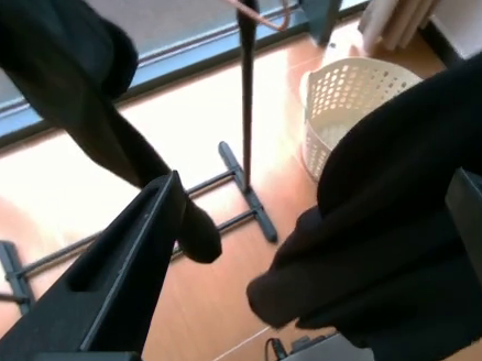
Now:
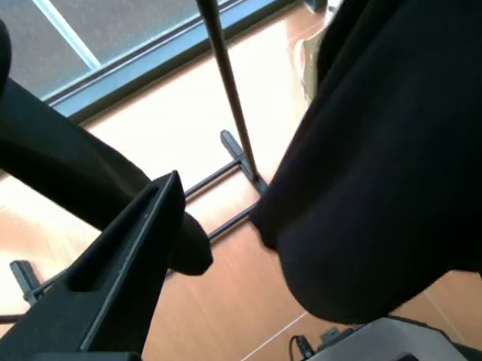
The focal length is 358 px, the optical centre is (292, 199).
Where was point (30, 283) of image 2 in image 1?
[13, 264]
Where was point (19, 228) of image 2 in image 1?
[8, 209]
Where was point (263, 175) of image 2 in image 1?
[255, 189]
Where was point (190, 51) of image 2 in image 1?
[199, 64]
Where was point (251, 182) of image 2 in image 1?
[242, 193]
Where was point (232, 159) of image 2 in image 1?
[227, 169]
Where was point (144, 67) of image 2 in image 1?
[154, 73]
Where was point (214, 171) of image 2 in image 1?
[208, 178]
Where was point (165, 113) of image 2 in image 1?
[168, 118]
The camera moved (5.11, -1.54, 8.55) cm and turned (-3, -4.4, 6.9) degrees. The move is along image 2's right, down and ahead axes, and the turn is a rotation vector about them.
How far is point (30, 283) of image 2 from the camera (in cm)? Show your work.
Match in image 1: (13, 264)
Lens distortion: too large to triangulate
Depth by eye ≈ 107.5 cm
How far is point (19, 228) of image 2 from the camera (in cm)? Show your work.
Match in image 1: (8, 209)
Lens distortion: too large to triangulate
Depth by eye ≈ 115.2 cm
